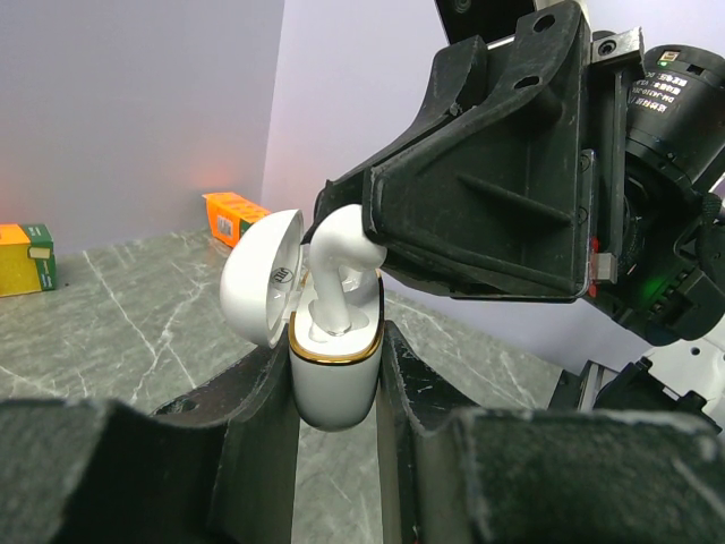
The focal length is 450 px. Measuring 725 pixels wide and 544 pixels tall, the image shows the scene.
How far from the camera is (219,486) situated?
0.056 m

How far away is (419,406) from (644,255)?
0.719 feet

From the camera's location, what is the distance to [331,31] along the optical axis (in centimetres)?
77.9

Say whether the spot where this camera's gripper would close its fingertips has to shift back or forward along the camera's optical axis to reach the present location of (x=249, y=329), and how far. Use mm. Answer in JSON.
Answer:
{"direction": "back", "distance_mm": 46}

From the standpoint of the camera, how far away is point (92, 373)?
469 millimetres

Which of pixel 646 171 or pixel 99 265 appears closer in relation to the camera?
pixel 646 171

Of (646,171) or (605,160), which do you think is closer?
(605,160)

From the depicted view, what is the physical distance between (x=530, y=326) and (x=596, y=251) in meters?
0.627

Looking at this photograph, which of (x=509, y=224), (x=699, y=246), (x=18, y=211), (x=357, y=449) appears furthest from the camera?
(x=18, y=211)

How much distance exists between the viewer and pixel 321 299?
0.108 metres

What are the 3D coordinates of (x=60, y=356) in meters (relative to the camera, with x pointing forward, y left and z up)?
(0.482, 0.330, -0.090)

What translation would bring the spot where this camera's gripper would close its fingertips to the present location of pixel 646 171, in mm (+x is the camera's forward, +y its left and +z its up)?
(57, -140, 66)

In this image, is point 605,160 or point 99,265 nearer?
point 605,160

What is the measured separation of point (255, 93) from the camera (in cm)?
85.1

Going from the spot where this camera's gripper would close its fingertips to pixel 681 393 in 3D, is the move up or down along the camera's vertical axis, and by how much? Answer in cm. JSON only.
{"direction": "down", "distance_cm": 7.9}

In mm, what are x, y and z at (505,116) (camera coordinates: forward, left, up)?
(126, -41, 45)

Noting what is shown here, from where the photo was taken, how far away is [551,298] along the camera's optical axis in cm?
14.2

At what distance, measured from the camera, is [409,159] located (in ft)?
0.332

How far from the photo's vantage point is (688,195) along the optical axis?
8.45 inches

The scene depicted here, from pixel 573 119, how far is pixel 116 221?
76.6 cm

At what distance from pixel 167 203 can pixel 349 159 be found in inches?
13.50

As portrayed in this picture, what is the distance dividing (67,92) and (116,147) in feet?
0.335

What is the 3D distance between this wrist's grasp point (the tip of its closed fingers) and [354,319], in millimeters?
36

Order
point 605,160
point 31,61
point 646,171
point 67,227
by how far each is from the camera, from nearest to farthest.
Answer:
point 605,160, point 646,171, point 31,61, point 67,227

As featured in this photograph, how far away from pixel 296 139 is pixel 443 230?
831mm

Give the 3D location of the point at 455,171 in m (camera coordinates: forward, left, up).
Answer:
(0.113, -0.024, 0.026)

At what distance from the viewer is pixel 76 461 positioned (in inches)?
1.29
